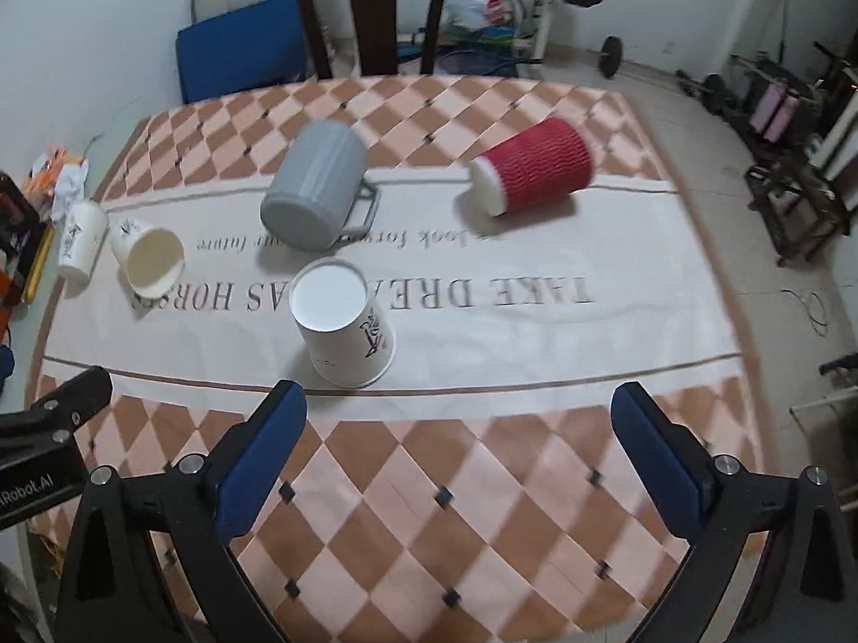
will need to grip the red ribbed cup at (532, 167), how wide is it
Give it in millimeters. Approximately 74 millimeters.
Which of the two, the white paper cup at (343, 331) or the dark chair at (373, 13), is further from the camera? The dark chair, it's more distant.
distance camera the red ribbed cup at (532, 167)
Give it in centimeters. About 32.8 centimeters.
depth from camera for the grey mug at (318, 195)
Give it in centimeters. Somewhere near 28.8 centimeters.
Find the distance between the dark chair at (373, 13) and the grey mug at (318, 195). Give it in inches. It's about 32.3 inches.
